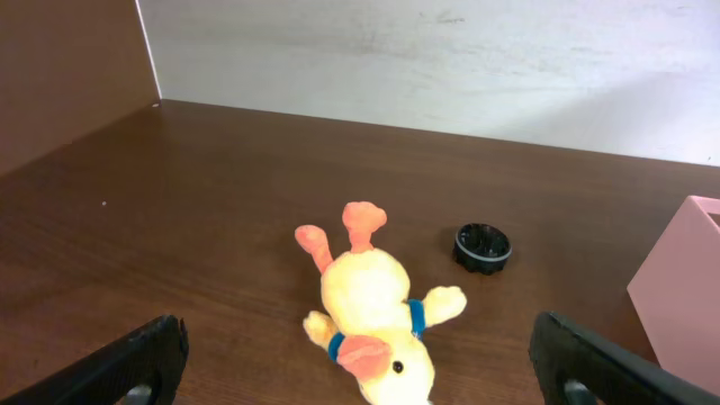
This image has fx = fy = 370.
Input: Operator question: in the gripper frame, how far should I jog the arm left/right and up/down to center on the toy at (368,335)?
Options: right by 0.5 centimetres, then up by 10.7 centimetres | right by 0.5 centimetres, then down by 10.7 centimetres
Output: right by 0.5 centimetres, then down by 10.7 centimetres
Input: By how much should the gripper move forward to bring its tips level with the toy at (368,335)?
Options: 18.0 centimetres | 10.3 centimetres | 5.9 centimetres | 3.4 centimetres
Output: 10.3 centimetres
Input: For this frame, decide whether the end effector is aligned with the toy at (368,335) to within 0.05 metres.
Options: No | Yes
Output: No
